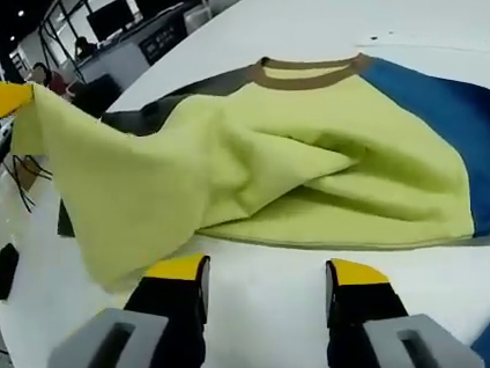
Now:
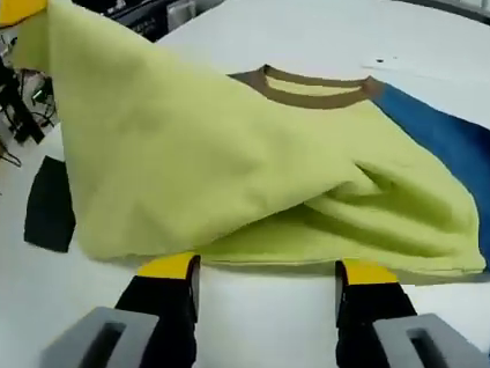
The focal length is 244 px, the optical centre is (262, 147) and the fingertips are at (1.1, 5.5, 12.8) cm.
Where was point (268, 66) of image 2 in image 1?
[267, 58]
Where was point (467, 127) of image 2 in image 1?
[459, 88]
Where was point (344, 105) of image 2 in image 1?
[333, 83]
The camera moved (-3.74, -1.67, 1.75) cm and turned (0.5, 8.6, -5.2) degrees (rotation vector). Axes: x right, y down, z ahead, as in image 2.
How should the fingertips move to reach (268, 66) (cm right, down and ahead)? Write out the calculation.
Same point in image 1: (267, 58)
Lens distortion: small
Without the rotation = (267, 58) rotated by (-0.5, -8.6, 5.2) degrees = (238, 59)
Parallax in x = 238 - 268 = -30 px
Pixels from centre = 238 - 262 = -24 px
Depth = (focal length * move right - pixels from centre * move ahead) / parallax = (244 * (-3.74) - (-24) * 1.75) / (-30) = (-912.56 - (-42)) / (-30) = -870.56 / (-30) = 29.0 cm
Right of the camera ≈ 0.8 cm
Down from the camera ≈ -10.1 cm
From the fingertips = (right, down, depth) - fingertips = (0.8, -10.1, 29.0) - (1.1, 5.5, 12.8) = (-0.3, -15.6, 16.2) cm
Between the fingers? no
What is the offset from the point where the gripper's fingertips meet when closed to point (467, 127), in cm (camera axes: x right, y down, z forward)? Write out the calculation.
Same point in image 1: (459, 88)
Lens distortion: too large to triangulate
Depth ≈ 17.4 cm
Right of the camera ≈ 19.9 cm
Down from the camera ≈ -1.9 cm
From the fingertips = (right, down, depth) - fingertips = (19.9, -1.9, 17.4) - (1.1, 5.5, 12.8) = (18.8, -7.4, 4.6) cm
Between the fingers? no
